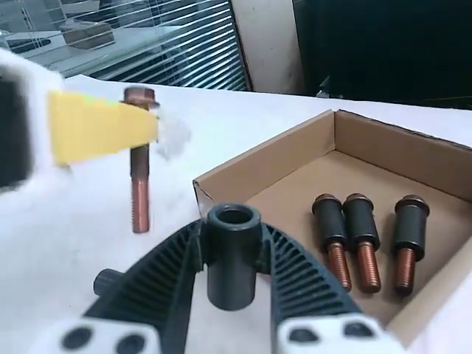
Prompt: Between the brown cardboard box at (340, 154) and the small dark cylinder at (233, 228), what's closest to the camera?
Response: the small dark cylinder

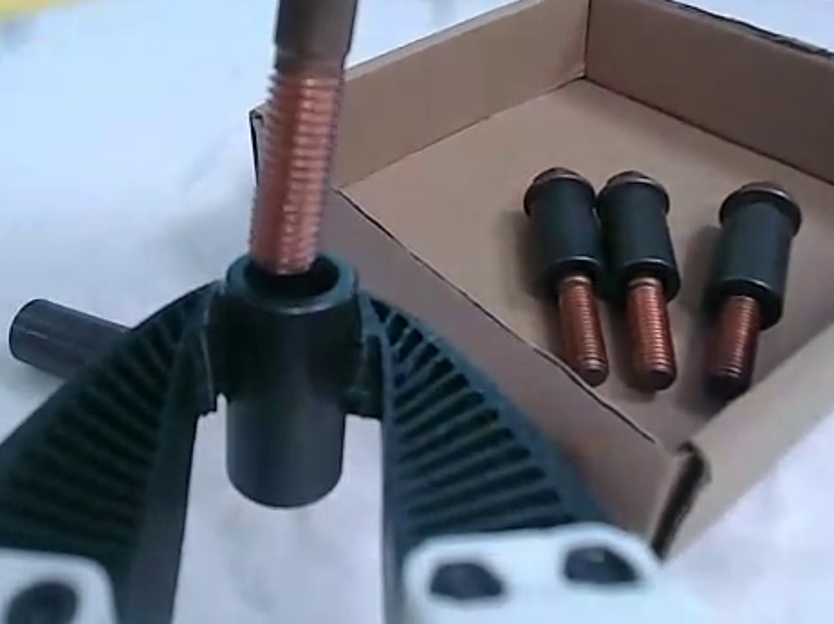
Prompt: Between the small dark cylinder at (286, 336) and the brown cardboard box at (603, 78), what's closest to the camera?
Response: the small dark cylinder

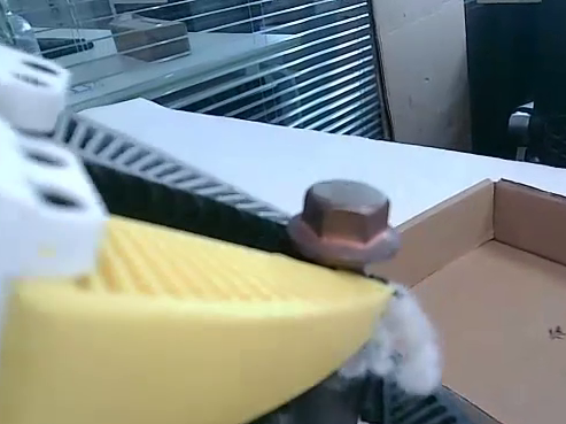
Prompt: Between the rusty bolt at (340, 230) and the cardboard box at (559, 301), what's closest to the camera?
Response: the rusty bolt

